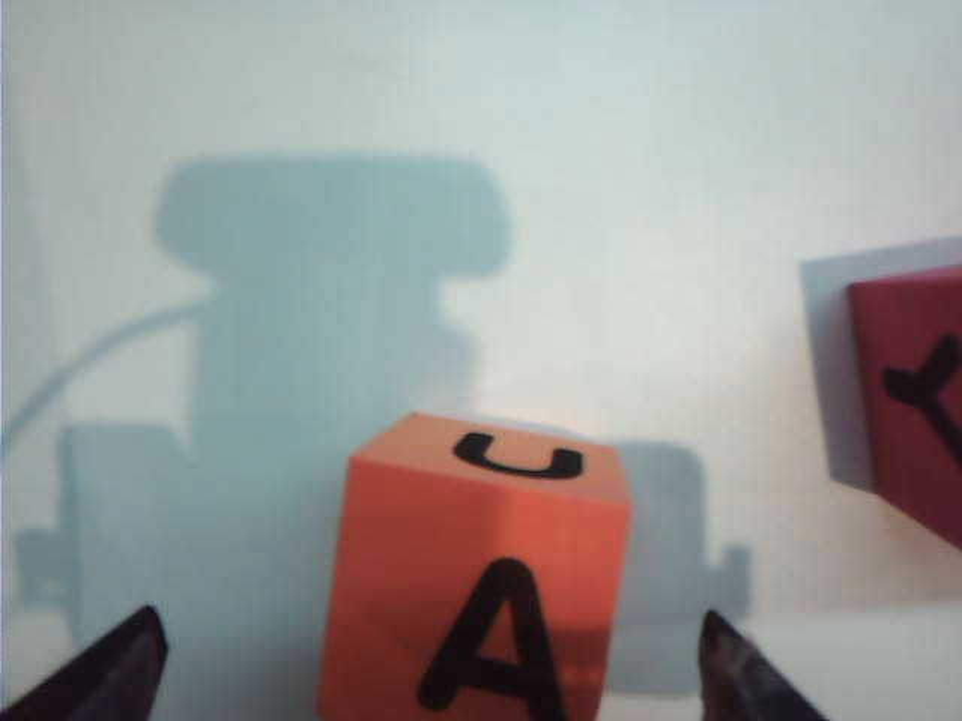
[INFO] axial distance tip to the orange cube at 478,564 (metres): 0.025
